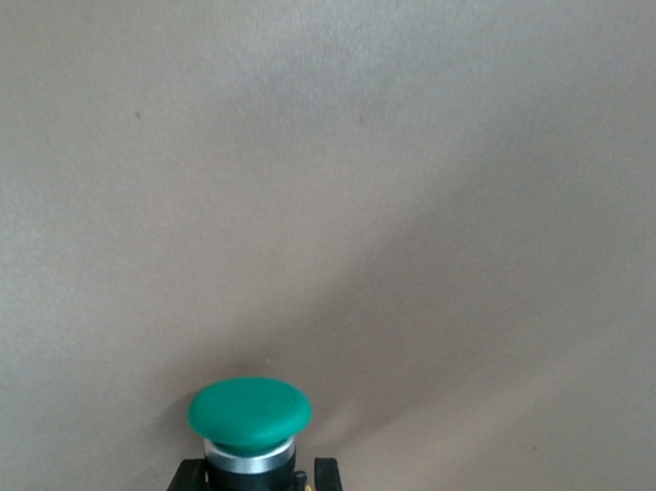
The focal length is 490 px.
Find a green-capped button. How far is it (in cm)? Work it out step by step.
Pixel: (242, 413)
Edge pixels: (188, 415), (310, 415)
Size in the image = 310 − 188 = 122 px
Real size ≈ 3.7 cm
Distance = focal length × real size / size in the image = 490 × 3.7 / 122 = 14.9 cm
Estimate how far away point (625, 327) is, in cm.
20.4
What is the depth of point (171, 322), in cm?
16.9
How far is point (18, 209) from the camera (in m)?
0.153
